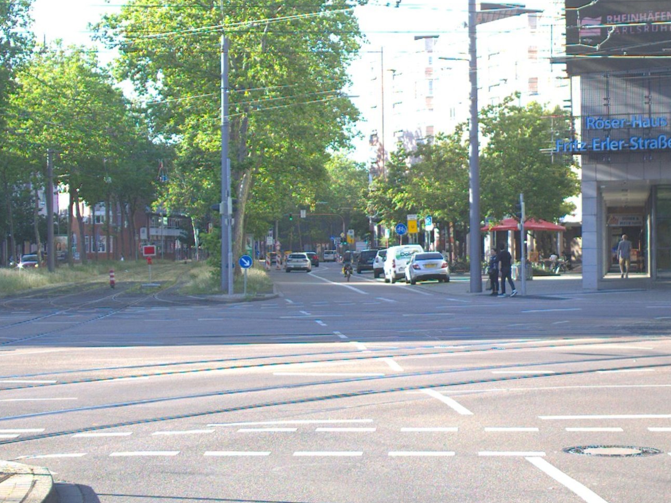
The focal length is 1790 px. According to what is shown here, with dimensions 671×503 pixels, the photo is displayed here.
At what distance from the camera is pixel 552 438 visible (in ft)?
48.5

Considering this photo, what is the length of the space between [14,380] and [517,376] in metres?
6.22

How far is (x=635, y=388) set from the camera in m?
19.6

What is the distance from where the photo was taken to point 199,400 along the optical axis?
751 inches

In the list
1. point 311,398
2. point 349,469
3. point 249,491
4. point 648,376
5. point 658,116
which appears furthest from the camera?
point 658,116

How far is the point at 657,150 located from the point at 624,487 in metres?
51.5

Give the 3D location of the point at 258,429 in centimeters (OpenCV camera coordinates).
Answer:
(-68, 155, 1577)

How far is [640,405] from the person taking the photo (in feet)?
57.8

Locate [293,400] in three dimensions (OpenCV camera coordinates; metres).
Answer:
(-0.45, 1.58, 19.09)

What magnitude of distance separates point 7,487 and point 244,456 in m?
2.84

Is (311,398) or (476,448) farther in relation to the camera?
(311,398)

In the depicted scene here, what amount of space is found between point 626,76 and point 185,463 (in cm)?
5214

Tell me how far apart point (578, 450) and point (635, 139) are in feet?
165

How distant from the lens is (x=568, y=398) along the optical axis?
18.3m

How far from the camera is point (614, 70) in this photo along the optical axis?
62.4 metres

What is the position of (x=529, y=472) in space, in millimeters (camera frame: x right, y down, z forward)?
(1365, 1550, 12578)

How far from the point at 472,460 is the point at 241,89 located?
171 ft

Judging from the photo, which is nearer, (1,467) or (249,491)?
(249,491)

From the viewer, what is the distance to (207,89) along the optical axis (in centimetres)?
6645

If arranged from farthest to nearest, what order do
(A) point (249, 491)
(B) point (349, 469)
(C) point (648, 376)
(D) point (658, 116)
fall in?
(D) point (658, 116) > (C) point (648, 376) > (B) point (349, 469) > (A) point (249, 491)

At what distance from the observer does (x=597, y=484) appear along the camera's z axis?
11875 mm

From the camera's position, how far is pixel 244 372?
2309cm

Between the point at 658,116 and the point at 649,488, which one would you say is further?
the point at 658,116
